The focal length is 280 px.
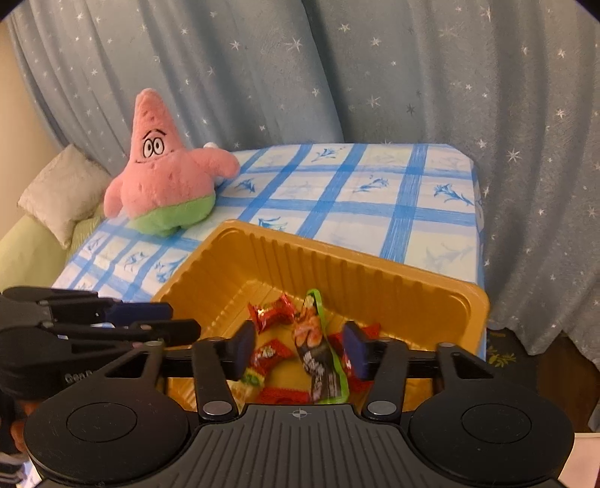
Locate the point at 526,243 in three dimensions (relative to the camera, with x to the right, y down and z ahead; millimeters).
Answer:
(598, -44, 561)

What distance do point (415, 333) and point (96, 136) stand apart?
1386 millimetres

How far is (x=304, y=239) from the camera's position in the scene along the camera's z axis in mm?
248

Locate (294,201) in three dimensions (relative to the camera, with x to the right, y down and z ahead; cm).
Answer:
(-0.7, -9.0, 42.8)

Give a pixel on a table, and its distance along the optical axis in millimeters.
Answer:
[375,210], 360 millimeters

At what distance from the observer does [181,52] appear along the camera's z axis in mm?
522

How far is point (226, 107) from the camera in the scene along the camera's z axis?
0.662 metres

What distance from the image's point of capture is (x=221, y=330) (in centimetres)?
28.8

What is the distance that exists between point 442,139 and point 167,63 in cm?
71.6

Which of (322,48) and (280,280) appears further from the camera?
(322,48)

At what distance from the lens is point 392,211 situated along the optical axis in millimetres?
350

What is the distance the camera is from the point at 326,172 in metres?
0.468

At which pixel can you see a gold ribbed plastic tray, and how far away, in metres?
(338,259), 0.223 metres

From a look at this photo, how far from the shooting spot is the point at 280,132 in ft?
1.944

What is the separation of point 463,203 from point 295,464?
1.225 ft

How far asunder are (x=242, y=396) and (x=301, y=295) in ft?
0.382

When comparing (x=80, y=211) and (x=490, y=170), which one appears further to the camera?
(x=80, y=211)

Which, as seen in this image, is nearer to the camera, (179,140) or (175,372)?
(175,372)

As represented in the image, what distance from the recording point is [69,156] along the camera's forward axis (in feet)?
3.295
